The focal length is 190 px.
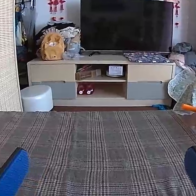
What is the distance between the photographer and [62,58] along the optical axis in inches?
73.48

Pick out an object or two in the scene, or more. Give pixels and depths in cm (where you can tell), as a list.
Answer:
- plaid tablecloth (77, 149): 60.3 cm
- TV cabinet (102, 81)

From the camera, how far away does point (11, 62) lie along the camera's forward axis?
131.5 cm

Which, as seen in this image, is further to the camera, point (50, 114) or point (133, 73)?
point (133, 73)

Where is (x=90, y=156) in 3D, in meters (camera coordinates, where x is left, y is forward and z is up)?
(0.026, 0.572, -0.180)

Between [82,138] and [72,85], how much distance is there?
49.64 inches

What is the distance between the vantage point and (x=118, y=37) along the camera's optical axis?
6.930 feet

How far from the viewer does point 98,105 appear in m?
1.966

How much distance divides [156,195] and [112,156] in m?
0.199

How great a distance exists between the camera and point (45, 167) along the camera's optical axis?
517 mm

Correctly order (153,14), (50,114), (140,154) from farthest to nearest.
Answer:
(153,14), (50,114), (140,154)

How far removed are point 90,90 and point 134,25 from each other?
0.904 metres

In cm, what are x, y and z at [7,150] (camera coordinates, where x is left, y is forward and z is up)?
(30.6, 58.1, -17.8)

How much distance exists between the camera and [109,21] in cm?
206.1

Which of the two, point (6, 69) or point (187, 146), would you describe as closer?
point (187, 146)

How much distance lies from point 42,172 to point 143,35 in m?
1.979

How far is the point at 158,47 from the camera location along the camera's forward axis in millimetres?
2134

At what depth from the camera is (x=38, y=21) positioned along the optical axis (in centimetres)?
216.4
